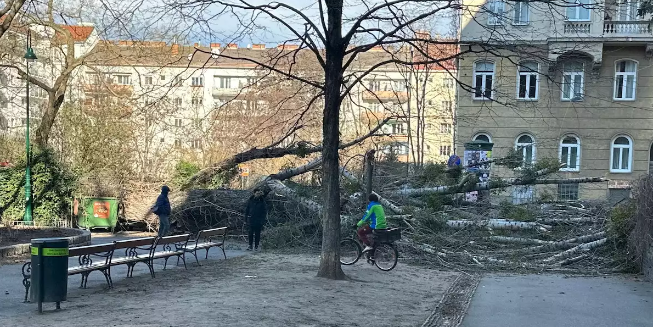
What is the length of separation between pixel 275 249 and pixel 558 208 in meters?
8.36

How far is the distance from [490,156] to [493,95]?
25.1 ft

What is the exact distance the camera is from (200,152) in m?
35.3

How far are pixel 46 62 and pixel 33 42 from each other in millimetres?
1510

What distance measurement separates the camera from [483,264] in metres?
16.1

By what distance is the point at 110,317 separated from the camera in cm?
798

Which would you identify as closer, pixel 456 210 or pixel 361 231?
pixel 361 231

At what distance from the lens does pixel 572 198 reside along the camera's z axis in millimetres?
22638

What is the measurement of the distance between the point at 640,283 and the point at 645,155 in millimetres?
20316

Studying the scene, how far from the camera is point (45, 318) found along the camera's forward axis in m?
8.02

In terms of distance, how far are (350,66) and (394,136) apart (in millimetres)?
12130

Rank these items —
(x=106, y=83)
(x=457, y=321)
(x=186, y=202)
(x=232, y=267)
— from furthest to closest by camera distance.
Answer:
(x=106, y=83)
(x=186, y=202)
(x=232, y=267)
(x=457, y=321)

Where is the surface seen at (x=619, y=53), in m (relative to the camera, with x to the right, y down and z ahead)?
(14.17, -5.33, 31.62)

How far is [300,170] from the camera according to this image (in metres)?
22.0

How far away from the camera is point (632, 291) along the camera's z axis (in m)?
13.0

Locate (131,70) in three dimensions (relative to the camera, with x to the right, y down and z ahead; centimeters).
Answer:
(-907, -435, 3054)

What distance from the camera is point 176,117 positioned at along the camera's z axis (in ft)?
127

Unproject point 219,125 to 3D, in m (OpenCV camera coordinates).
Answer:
(-5.06, -1.81, 30.89)

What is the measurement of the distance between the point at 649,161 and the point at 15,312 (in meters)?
31.1

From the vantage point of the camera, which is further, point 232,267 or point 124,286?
point 232,267

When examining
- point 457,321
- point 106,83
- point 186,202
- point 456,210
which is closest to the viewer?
point 457,321

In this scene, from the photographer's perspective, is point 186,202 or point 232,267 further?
point 186,202

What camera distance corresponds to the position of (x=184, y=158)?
112 feet
